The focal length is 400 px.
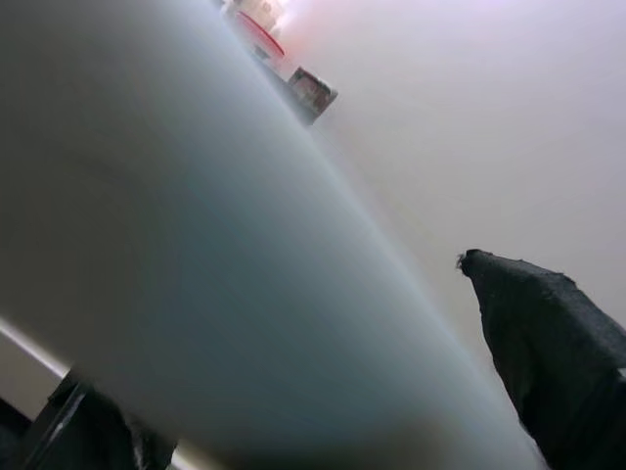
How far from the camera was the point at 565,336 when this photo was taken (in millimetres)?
66

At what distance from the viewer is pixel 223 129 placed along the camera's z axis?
49 mm

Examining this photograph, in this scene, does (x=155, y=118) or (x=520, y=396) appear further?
(x=520, y=396)

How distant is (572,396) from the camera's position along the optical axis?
6.3 centimetres

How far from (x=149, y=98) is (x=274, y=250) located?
0.082ft

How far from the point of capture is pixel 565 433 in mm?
64

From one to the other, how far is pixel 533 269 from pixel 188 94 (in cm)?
7.2

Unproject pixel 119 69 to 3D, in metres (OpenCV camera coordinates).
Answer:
(-0.022, -0.018, 0.044)

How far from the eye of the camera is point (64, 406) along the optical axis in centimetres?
6.2

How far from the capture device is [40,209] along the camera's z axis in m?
0.053

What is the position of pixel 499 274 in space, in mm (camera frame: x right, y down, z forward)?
(40, 9, 87)

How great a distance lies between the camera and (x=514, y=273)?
0.269ft

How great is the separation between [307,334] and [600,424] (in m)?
0.047

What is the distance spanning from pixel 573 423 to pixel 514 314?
0.071 ft

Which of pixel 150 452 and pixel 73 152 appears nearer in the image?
pixel 73 152

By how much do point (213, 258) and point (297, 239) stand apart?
1.2cm

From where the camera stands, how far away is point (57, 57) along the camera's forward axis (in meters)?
0.045

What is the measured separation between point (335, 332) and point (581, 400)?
0.040 m

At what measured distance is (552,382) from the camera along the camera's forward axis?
0.067m

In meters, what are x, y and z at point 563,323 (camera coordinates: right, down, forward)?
(0.042, 0.016, 0.067)
